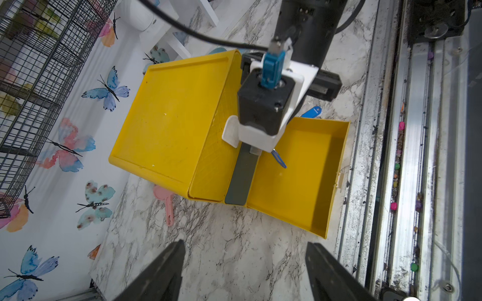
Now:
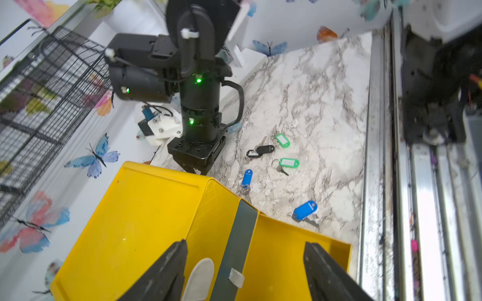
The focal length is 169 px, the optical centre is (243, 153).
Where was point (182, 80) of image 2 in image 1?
out of view
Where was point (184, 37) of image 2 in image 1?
out of view
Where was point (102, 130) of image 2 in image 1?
[110, 62]
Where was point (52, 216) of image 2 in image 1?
[81, 142]
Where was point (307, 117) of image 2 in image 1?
hidden
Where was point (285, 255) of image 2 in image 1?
[292, 151]
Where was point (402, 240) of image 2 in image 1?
[391, 124]
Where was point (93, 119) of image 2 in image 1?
[100, 49]
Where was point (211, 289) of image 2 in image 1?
[238, 147]
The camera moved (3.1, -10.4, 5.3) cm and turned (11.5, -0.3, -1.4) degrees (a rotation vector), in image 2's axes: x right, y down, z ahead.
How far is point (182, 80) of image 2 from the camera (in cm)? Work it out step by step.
Same point in image 1: out of view, so can't triangulate
Estimated depth ≈ 19.4 cm
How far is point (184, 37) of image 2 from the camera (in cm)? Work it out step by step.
Same point in image 1: out of view, so can't triangulate
Estimated depth ≈ 14.9 cm
